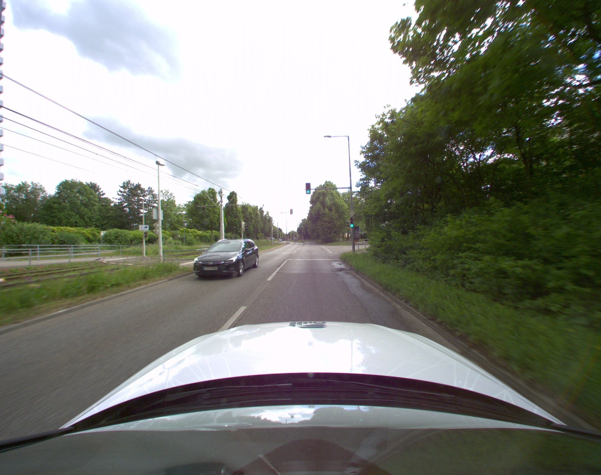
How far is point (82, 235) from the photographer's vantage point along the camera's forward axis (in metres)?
22.0

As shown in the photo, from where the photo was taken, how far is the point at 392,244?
972cm

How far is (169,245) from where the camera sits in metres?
26.0

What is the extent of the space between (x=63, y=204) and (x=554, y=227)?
92.8 m

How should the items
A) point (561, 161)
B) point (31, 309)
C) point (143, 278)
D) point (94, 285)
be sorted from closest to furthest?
point (31, 309), point (94, 285), point (143, 278), point (561, 161)

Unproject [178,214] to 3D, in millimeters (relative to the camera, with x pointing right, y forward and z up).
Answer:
(-42460, 75635, 7280)

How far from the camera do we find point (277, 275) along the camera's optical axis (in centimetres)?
919

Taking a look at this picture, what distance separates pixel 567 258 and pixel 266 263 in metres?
11.9

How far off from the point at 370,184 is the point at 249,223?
4415cm

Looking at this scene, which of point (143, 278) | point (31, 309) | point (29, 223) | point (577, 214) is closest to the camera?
point (577, 214)

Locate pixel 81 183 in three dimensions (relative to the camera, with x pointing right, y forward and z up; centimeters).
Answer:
(-6776, 6819, 1570)

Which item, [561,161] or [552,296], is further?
[561,161]

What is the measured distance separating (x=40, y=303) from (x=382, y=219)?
1593 cm

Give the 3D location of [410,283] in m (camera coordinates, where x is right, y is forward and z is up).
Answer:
(2.51, 5.36, -1.12)

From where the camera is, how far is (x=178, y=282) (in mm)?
7950

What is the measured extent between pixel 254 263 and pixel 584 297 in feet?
37.0

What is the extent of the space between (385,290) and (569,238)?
3480mm

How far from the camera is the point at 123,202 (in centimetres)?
7050

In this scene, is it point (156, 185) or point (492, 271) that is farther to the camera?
point (156, 185)

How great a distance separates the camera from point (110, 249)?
24073 millimetres

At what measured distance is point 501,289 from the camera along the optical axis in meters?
3.99

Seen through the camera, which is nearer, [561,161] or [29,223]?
[561,161]

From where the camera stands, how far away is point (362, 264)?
32.4ft
